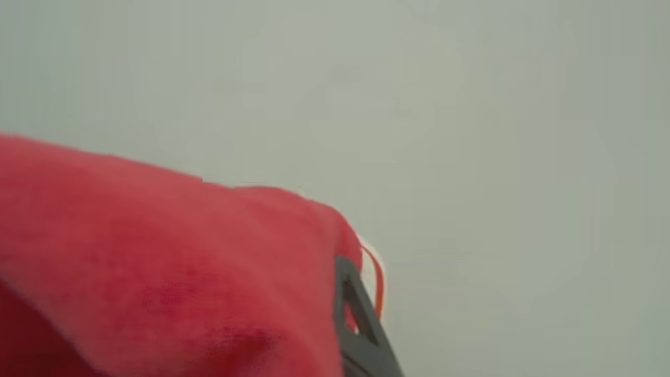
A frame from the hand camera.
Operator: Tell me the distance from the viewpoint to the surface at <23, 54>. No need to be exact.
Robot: 0.85 metres.
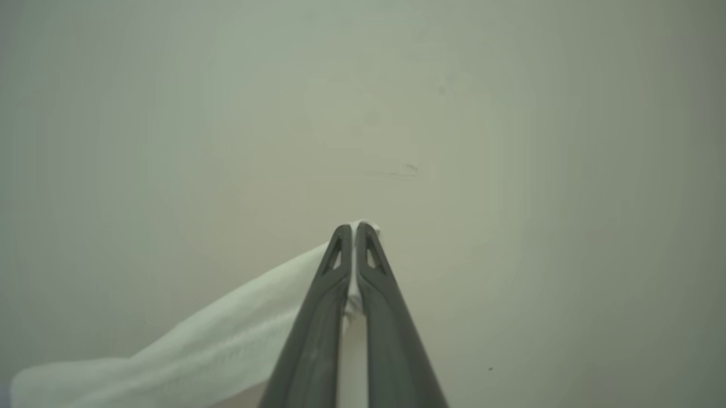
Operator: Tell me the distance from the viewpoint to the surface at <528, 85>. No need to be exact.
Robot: 0.32 metres.
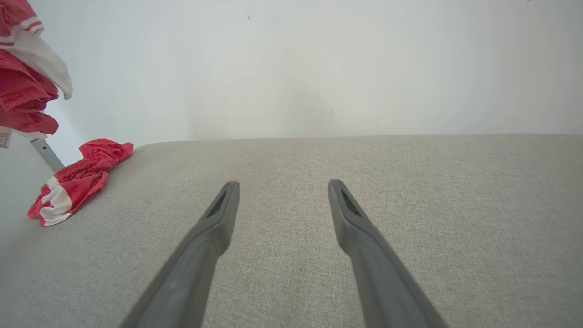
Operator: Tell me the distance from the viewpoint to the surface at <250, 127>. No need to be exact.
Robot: 0.70 metres.
